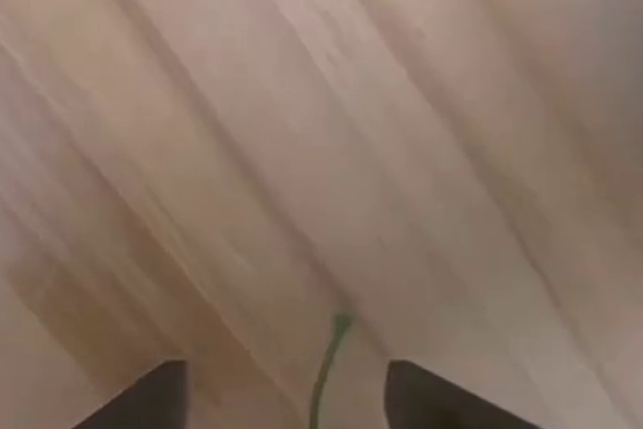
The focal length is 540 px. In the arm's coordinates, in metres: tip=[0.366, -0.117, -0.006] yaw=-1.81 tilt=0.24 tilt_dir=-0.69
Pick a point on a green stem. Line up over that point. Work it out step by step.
Green stem: pixel (316, 419)
Spot straight below the gripper: (291, 372)
Gap right in the picture ~ 0.006 m
Gap up in the picture ~ -0.011 m
Picture right, in the arm's axes = (cos(yaw), sin(yaw)) = (cos(-1.81), sin(-1.81)) = (-0.237, -0.972)
Picture up, in the arm's axes = (-sin(yaw), cos(yaw)) = (0.972, -0.237)
Move = gap right * picture right + gap up * picture up = 0.006 * (-0.237, -0.972) + (-0.011) * (0.972, -0.237) = (-0.012, -0.003) m
New position = tip + move = (0.366, -0.117) + (-0.012, -0.003) = (0.354, -0.120) m
Distance to move = sqrt((-0.012)**2 + (-0.003)**2) = 0.012 m
Lined up already (within 0.02 m)? 0.012 < 0.02, so yes
